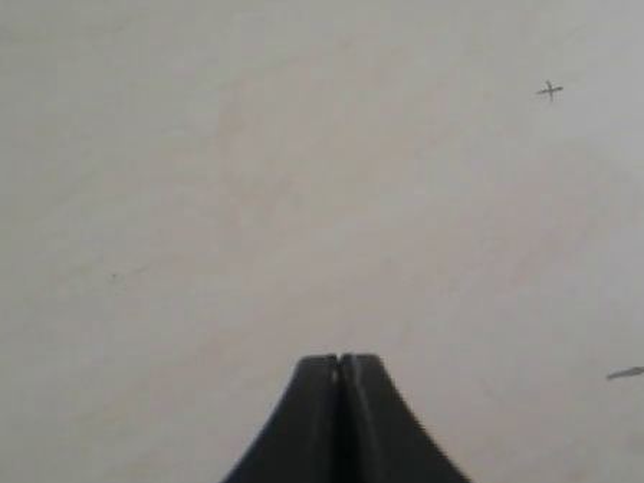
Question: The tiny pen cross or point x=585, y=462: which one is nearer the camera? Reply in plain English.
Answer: The nearer to the camera, of the tiny pen cross and point x=585, y=462, is point x=585, y=462.

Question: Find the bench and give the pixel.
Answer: x=163, y=194

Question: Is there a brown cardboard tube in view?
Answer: No

